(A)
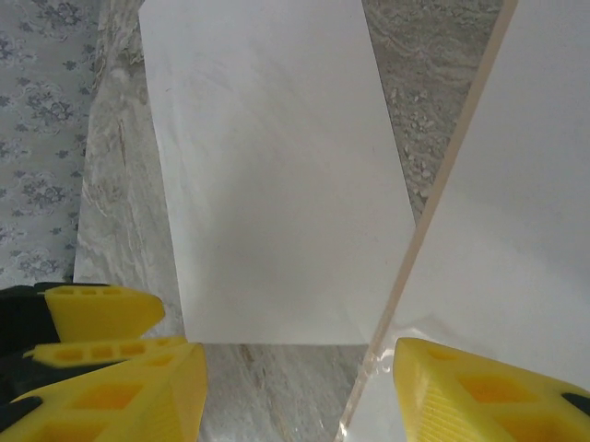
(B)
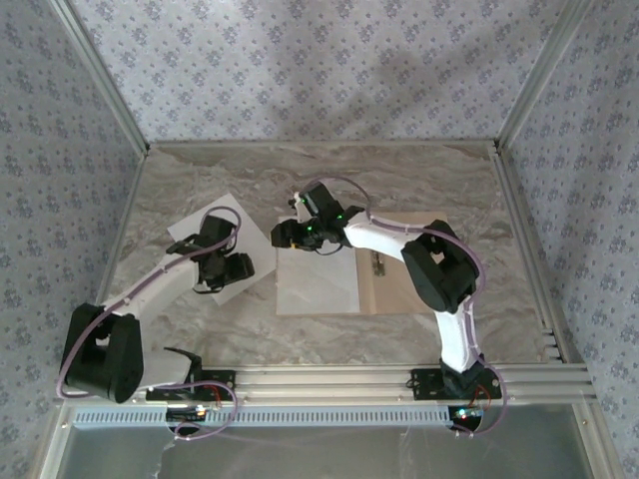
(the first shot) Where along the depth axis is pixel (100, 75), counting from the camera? About 40.4 cm.
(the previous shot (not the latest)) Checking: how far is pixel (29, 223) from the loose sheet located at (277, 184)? About 45.4 cm.
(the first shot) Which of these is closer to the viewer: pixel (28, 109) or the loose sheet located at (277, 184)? The loose sheet located at (277, 184).
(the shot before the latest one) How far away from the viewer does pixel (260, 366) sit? About 22.3 cm.
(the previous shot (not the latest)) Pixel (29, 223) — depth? About 48.9 cm.
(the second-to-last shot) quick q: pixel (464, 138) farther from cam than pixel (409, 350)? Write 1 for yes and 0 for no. 1
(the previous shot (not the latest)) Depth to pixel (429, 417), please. About 7.1 cm.
